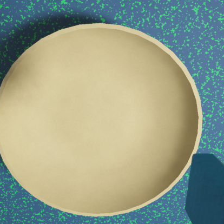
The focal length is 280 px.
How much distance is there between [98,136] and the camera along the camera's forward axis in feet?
0.826

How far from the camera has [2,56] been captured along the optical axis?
0.741 feet

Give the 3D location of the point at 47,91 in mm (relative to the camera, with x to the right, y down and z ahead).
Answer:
(-55, -18, 232)

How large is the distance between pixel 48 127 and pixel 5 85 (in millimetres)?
63

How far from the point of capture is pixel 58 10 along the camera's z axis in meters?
0.217

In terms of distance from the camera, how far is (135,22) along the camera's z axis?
22.5 centimetres

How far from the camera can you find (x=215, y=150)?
0.882ft

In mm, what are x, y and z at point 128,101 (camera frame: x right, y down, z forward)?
(14, -9, 242)

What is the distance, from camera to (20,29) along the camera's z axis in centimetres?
22.0

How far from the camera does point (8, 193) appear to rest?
27.1 centimetres

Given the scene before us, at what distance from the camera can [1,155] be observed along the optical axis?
216 millimetres

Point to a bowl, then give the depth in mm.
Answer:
(98, 120), 246 mm
